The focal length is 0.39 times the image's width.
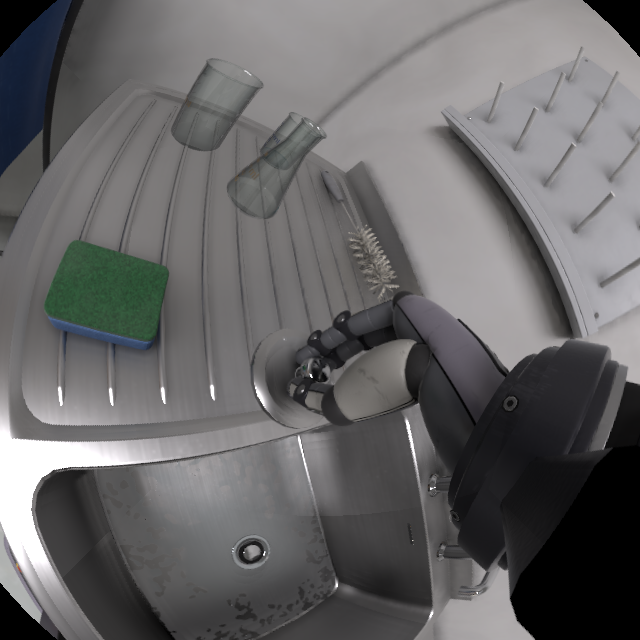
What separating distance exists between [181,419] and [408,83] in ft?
3.029

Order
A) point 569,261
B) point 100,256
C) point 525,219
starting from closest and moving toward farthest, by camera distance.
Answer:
point 100,256 < point 569,261 < point 525,219

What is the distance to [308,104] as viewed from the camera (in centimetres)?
65.7

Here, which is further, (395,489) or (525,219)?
(395,489)

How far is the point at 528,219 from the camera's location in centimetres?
28.1

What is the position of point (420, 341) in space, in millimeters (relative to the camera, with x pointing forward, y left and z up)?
(83, -35, -8)

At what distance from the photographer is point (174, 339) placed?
19.1cm

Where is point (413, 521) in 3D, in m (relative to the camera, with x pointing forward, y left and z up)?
(0.331, -0.172, -0.371)

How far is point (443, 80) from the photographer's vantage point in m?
0.393

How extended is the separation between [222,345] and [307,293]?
0.477ft

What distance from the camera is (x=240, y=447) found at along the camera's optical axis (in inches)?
7.48

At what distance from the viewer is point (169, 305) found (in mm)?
198

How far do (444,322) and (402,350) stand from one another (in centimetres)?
2.0

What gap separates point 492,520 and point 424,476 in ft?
1.437

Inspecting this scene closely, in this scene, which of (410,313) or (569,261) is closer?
(410,313)

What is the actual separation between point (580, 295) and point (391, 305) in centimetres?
35.3

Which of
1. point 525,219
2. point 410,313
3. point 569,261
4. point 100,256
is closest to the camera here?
point 410,313

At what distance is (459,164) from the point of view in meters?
0.404

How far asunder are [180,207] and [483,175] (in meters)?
0.534

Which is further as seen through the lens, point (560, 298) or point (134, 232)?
point (560, 298)

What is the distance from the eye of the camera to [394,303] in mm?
120

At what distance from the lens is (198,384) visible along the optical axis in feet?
0.632

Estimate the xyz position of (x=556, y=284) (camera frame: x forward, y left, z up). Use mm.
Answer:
(276, -389, 58)
